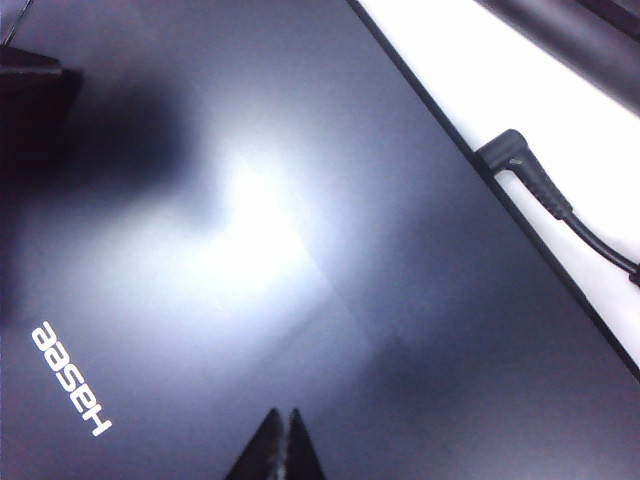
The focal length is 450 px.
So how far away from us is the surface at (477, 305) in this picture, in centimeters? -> 15.1
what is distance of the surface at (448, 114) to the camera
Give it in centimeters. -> 17.6
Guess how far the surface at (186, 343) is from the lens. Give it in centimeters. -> 16.9
